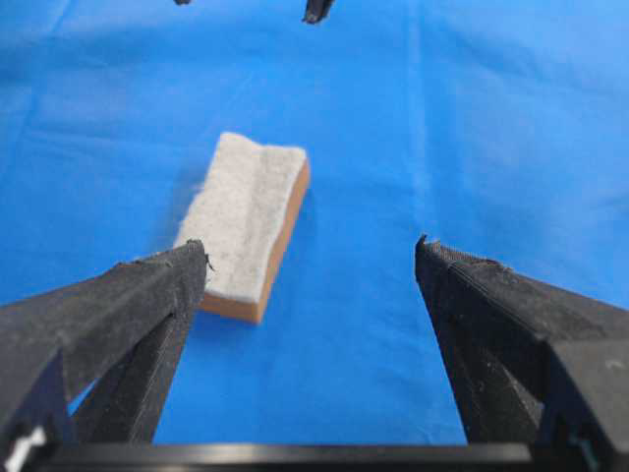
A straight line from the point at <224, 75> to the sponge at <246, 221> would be 15.2 centimeters long.
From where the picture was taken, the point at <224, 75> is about 44.9 centimeters away.
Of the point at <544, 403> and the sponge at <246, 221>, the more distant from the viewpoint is the sponge at <246, 221>.
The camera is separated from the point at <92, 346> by 10.0 centimeters.
